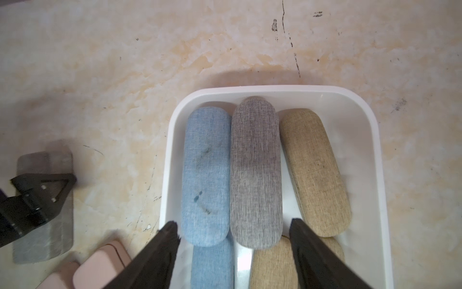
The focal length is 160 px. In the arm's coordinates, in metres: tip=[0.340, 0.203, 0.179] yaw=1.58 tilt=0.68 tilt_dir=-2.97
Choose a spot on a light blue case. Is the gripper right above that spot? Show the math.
Light blue case: pixel (207, 139)
Going straight down, the gripper lands at: (243, 207)
Error right in the picture: about -0.044 m
Error up in the picture: about 0.076 m
Picture right, in the arm's axes = (cos(yaw), sin(yaw)) = (cos(1.58), sin(1.58)) = (-0.009, 1.000)
Picture up, in the arm's axes = (-sin(yaw), cos(yaw)) = (-1.000, -0.009)
Move = error right * picture right + error up * picture up = -0.044 * (-0.009, 1.000) + 0.076 * (-1.000, -0.009) = (-0.076, -0.045) m
New position = tip + move = (0.340, 0.203) + (-0.076, -0.045) = (0.264, 0.158) m
Length of the move = sqrt((-0.076)^2 + (-0.045)^2) = 0.088 m
Lined up (within 0.02 m)? 0.088 >= 0.02, so no
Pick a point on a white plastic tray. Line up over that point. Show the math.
White plastic tray: pixel (345, 113)
Going straight down, the gripper lands at: (243, 207)
Error right in the picture: about 0.133 m
Error up in the picture: about 0.109 m
Picture right, in the arm's axes = (cos(yaw), sin(yaw)) = (cos(1.58), sin(1.58)) = (-0.009, 1.000)
Picture up, in the arm's axes = (-sin(yaw), cos(yaw)) = (-1.000, -0.009)
Move = error right * picture right + error up * picture up = 0.133 * (-0.009, 1.000) + 0.109 * (-1.000, -0.009) = (-0.110, 0.132) m
New position = tip + move = (0.340, 0.203) + (-0.110, 0.132) = (0.230, 0.335) m
Length of the move = sqrt((-0.110)^2 + 0.132^2) = 0.172 m
Lined up before the move (within 0.02 m)? 0.172 >= 0.02, so no
